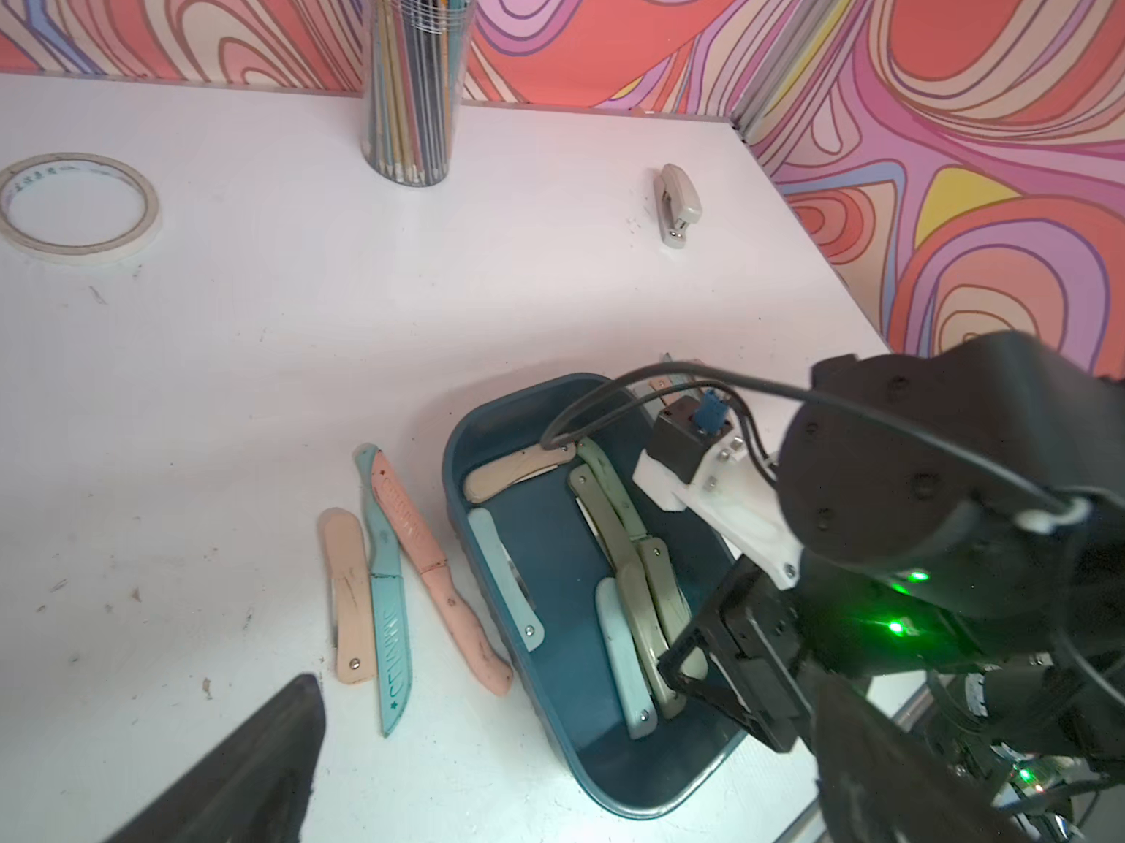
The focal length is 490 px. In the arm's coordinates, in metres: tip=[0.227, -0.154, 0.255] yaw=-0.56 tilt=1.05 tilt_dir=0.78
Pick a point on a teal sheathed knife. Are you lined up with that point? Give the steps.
Teal sheathed knife: at (386, 567)
Spot straight below the gripper: (410, 728)
Gap right in the image ≈ -0.028 m
Gap up in the image ≈ 0.082 m
Image right, in the arm's axes = (cos(yaw), sin(yaw)) = (cos(-0.56), sin(-0.56)) = (0.847, -0.531)
Image up, in the arm's axes = (-sin(yaw), cos(yaw)) = (0.531, 0.847)
Move = gap right × image right + gap up × image up = -0.028 × (0.847, -0.531) + 0.082 × (0.531, 0.847) = (0.020, 0.084) m
Goal = tip + move = (0.227, -0.154) + (0.020, 0.084) = (0.247, -0.070) m
Length of the move = √(0.020² + 0.084²) = 0.086 m
Lined up (within 0.02 m)? 0.086 ≥ 0.02, so no
